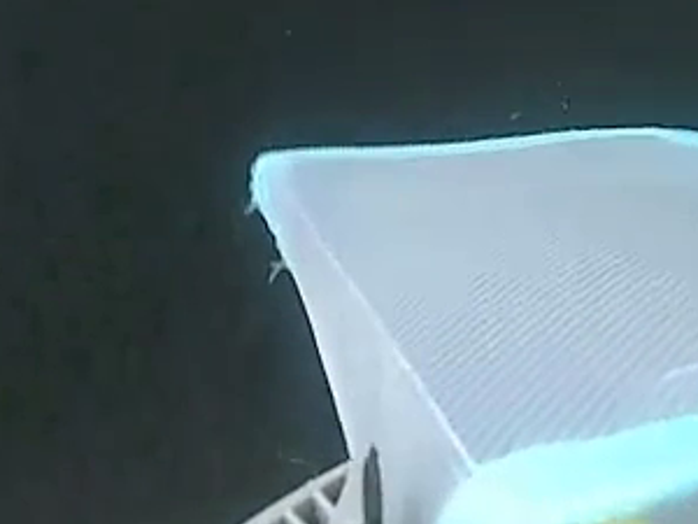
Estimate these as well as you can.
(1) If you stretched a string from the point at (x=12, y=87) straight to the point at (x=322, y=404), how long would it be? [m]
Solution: My estimate is 0.182 m.
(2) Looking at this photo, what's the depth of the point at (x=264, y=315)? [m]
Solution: Around 0.333 m.
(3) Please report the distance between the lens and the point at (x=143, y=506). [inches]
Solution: I'd estimate 12.0 in.
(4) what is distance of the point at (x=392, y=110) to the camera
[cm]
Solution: That's 37.0 cm.
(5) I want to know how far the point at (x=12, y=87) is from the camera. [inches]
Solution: Its depth is about 16.1 in.
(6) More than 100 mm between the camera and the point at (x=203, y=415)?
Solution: Yes
